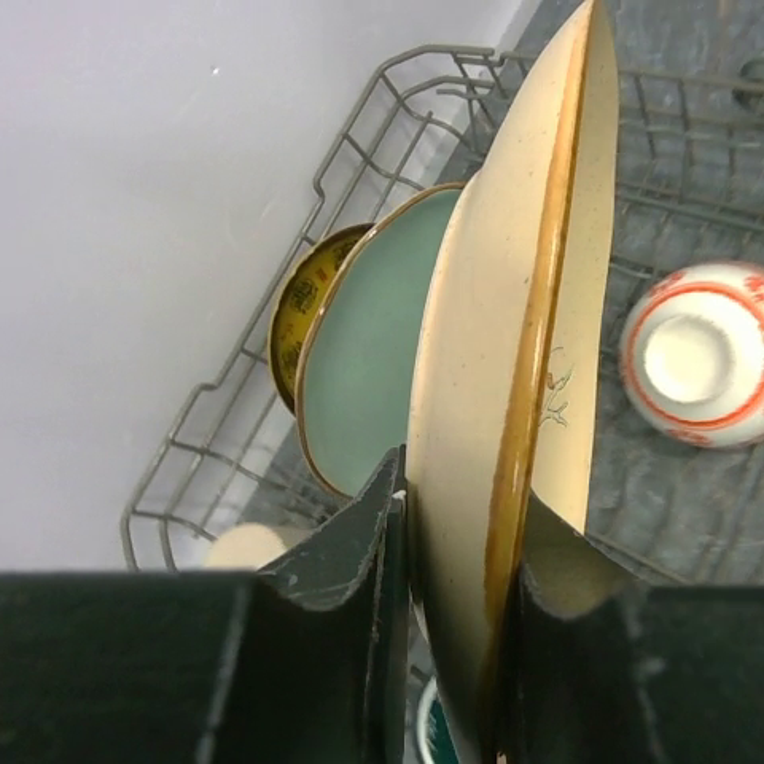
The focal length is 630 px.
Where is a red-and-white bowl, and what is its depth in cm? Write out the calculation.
Location: (720, 350)
Edges: (720, 263), (720, 446)
Size in the image = 446 - 263 = 183 px
Physical size: about 10.5 cm
Depth = focal length * physical size / size in the image = 630 * 10.5 / 183 = 36.1 cm
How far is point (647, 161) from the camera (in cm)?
47.2
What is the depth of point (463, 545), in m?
0.093
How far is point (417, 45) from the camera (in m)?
0.520
